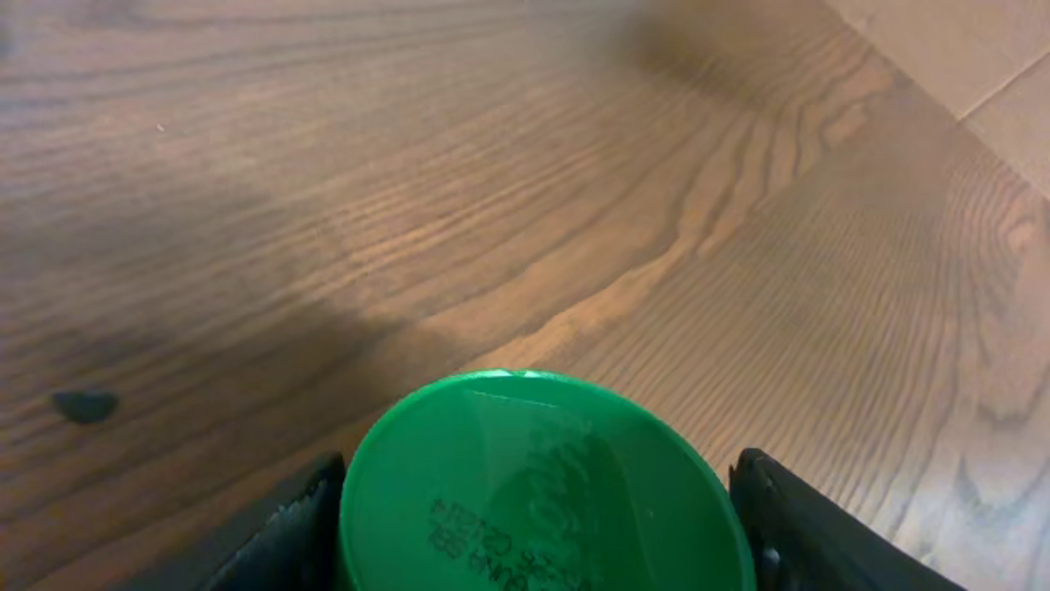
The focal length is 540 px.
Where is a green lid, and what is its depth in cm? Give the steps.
Position in the image: (527, 486)
Edges: (346, 481), (717, 481)
Apparent size = 717 - 346 = 371 px
Actual size: about 6.3 cm
Depth = focal length * actual size / apparent size = 540 * 6.3 / 371 = 9.2 cm
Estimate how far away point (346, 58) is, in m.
0.276
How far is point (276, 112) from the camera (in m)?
0.241
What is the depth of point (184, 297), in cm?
18.5
